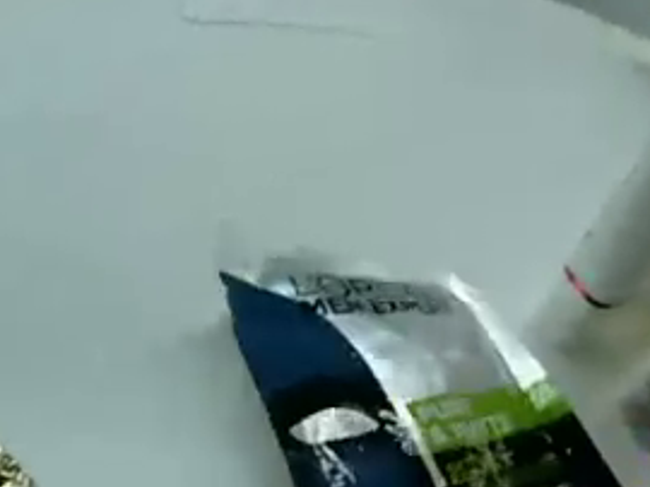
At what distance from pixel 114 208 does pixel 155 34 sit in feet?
0.687

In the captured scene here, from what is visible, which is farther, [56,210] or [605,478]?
[56,210]

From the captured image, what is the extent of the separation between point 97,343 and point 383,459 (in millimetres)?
101

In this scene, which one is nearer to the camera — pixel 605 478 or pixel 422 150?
pixel 605 478

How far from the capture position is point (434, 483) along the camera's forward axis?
12.1cm

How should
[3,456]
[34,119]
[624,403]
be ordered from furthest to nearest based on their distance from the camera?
[34,119]
[624,403]
[3,456]

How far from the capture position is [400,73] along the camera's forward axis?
386mm

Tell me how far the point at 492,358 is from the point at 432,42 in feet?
1.287

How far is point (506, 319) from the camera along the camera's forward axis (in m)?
0.205

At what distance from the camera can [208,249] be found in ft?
0.658

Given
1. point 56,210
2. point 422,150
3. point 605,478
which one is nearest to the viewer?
point 605,478

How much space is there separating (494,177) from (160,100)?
0.670ft

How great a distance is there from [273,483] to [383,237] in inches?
4.89

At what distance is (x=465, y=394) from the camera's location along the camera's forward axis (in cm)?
15.6

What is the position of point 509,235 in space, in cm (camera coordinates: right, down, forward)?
(9.5, -0.5, 25.3)

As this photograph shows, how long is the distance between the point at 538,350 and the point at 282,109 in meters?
0.198

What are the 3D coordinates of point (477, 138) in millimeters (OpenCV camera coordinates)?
(101, -72, 329)

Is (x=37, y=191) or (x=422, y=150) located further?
(x=422, y=150)

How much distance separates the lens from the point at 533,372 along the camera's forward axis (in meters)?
0.173

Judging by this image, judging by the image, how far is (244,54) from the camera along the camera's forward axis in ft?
1.154

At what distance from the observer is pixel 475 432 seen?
146 millimetres

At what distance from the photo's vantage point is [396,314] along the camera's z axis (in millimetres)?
175

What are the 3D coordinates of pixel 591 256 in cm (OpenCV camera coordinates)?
(9.8, 0.3, 17.1)
